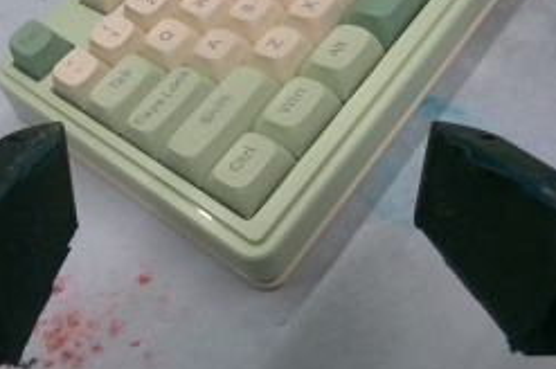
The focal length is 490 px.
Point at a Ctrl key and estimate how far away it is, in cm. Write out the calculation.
Pixel: (246, 178)
Opposite edges: (224, 203), (274, 141)
Size in pixels = √((274 - 224)² + (203 - 141)²) = 80 px
True size ≈ 2.2 cm
Depth = focal length × true size / size in pixels = 490 × 2.2 / 80 = 13.5 cm
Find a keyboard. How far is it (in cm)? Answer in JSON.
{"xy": [248, 43], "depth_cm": 16.4}
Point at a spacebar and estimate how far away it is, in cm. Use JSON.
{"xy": [390, 1], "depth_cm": 15.3}
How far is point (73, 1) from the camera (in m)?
0.20
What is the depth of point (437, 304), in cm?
13.1
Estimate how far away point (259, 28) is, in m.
0.16
